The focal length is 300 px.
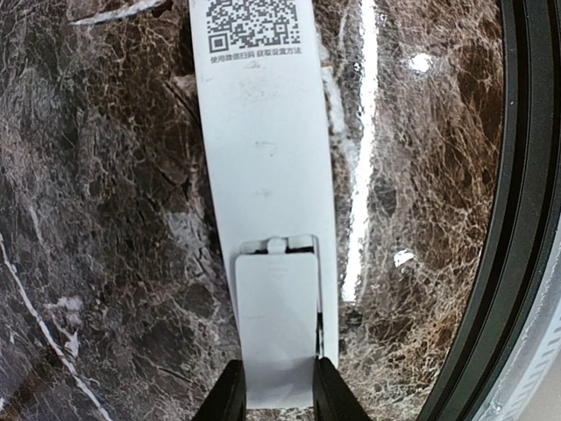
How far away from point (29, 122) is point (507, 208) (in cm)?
21.7

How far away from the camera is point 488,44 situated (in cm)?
9.1

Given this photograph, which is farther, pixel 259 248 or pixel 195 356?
pixel 195 356

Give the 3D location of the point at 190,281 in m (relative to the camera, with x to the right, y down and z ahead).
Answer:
(-0.033, 0.028, 0.115)

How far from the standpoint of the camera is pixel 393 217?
110 millimetres

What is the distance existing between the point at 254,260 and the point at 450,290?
0.323ft

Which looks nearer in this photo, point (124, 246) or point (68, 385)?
point (124, 246)

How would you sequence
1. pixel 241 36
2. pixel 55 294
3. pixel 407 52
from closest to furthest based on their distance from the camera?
pixel 241 36 → pixel 407 52 → pixel 55 294

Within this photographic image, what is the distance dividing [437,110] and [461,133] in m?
0.01

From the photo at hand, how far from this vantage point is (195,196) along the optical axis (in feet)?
0.35

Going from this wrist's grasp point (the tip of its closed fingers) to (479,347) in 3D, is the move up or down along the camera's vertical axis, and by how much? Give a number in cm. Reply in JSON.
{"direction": "down", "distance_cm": 2.4}

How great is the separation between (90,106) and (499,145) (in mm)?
168

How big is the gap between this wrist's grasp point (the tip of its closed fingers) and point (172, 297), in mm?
54

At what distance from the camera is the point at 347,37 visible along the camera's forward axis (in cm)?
9.2

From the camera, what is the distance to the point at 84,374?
13.1 centimetres

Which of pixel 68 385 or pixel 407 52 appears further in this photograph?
pixel 68 385

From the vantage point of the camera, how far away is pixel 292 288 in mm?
85

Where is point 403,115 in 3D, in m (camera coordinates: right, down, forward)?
(0.048, -0.035, 0.100)

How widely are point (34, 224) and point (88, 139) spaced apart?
0.05 meters

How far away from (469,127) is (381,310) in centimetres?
8.6

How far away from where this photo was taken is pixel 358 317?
12.2cm

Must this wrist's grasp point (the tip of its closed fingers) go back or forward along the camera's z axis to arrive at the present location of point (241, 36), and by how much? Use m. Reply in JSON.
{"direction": "back", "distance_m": 0.020}

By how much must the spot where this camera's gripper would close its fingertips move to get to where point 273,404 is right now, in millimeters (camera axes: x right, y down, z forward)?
(-2, 16, 1)

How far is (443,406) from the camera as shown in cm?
14.7

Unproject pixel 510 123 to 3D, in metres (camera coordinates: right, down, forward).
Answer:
(0.105, -0.039, 0.100)

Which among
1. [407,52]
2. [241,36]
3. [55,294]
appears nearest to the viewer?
[241,36]

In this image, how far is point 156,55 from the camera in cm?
9.2
